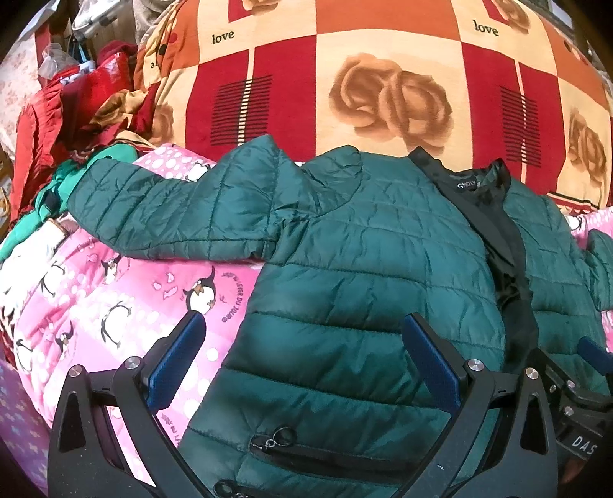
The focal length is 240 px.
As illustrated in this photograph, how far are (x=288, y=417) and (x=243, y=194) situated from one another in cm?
18.0

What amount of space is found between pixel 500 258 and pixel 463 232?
0.05 meters

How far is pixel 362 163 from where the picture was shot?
11.47 inches

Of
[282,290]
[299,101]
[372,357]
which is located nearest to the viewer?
[372,357]

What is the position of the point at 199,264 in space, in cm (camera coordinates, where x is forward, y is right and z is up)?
(23.7, -11.2, -1.4)

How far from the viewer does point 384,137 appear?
1.040 feet

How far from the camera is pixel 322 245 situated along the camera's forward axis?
0.19 metres

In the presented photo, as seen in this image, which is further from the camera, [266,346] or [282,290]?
[282,290]

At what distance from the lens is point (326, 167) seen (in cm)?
29.0

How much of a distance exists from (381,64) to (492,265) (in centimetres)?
33.1

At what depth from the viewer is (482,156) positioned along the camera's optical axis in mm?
279

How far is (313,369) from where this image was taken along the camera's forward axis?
0.13 m

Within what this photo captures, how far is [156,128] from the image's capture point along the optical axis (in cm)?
40.1

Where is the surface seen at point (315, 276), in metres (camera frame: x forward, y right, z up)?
(0.177, 0.009, -0.019)

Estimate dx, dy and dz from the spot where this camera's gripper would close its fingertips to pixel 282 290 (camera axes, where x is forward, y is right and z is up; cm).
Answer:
(4.1, -1.5, 0.6)

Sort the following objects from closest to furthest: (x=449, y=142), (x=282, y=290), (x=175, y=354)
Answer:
(x=175, y=354), (x=282, y=290), (x=449, y=142)

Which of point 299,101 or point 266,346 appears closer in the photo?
point 266,346

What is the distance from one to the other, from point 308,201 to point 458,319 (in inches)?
6.39

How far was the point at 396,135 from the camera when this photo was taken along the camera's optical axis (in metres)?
0.31

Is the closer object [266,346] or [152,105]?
[266,346]

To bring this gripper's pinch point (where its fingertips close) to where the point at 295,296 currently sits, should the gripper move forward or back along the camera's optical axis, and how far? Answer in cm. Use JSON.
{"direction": "forward", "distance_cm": 3.7}

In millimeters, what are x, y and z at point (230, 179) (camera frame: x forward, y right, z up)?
(212, -70, 69)

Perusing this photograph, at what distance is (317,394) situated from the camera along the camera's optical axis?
123mm

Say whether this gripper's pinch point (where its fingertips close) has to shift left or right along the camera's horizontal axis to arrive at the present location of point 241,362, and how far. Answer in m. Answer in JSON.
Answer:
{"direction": "left", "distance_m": 0.040}

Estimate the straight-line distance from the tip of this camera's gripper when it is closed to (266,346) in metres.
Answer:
0.04

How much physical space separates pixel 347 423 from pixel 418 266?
131 mm

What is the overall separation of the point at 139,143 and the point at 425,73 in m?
0.54
